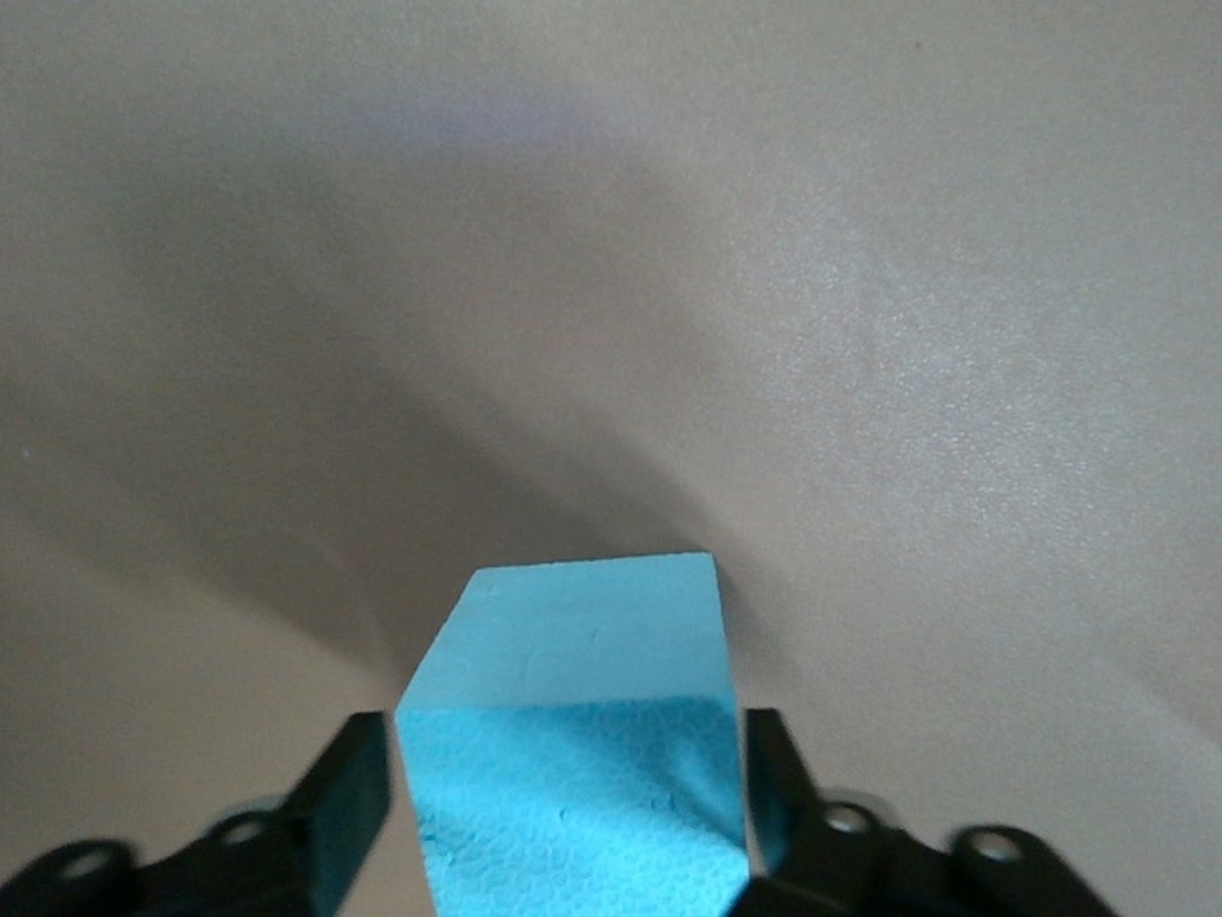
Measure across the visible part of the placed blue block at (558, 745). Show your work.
Physical span ≈ 5.6 cm
Endpoints: (404, 759), (735, 731)
Apparent span = √((735 - 404)² + (759 - 731)²) = 332 px
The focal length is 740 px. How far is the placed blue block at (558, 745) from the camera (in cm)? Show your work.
Depth = focal length · physical span / apparent span = 740 · 5.6 / 332 = 12.5 cm
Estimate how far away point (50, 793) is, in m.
0.208
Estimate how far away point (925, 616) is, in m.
0.180
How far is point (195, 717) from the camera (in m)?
0.199
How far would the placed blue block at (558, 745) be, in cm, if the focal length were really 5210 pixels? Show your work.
Depth = focal length · physical span / apparent span = 5210 · 5.6 / 332 = 87.9 cm
